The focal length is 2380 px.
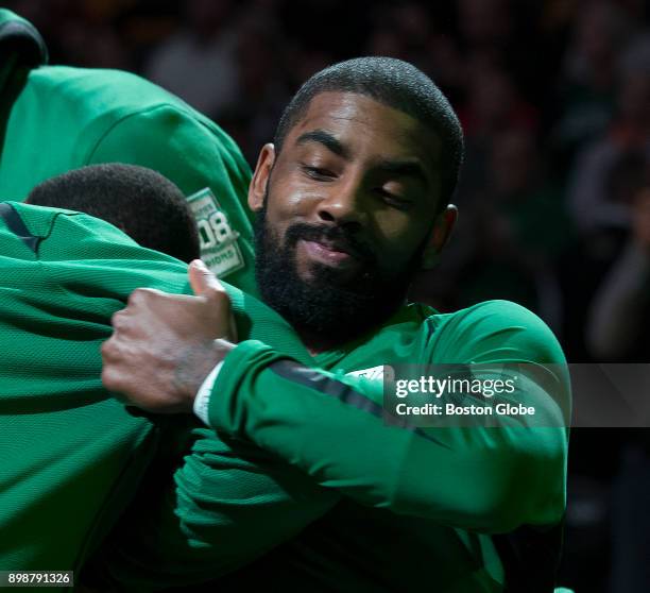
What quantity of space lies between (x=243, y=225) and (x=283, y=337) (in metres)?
1.82

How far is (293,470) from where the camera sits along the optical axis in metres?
2.91

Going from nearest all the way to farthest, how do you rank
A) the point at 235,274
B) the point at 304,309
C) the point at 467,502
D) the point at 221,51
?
the point at 467,502 < the point at 304,309 < the point at 235,274 < the point at 221,51

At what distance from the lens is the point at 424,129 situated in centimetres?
351

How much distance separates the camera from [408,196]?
11.5ft

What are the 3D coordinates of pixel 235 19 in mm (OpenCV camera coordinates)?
(-412, -1270, 10914)

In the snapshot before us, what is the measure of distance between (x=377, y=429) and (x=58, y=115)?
2267 millimetres

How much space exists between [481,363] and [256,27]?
7.63 meters

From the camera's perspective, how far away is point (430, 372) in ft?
10.5

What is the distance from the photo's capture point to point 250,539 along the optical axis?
9.62 feet

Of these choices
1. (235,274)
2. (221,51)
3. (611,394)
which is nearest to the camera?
(235,274)

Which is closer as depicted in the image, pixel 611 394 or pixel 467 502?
pixel 467 502

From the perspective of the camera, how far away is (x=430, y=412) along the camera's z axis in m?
2.91

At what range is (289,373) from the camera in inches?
111

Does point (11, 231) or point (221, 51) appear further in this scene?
point (221, 51)

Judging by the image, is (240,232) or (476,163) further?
(476,163)

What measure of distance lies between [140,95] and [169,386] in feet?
6.89

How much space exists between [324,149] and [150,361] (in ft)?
2.38

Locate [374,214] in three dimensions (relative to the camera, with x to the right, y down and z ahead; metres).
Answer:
(0.07, -0.12, 3.45)

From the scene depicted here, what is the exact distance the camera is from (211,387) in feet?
9.29

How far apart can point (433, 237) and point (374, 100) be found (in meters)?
0.33

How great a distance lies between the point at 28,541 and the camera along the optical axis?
2930mm

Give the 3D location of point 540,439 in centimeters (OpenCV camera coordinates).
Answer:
(26, 17, 284)
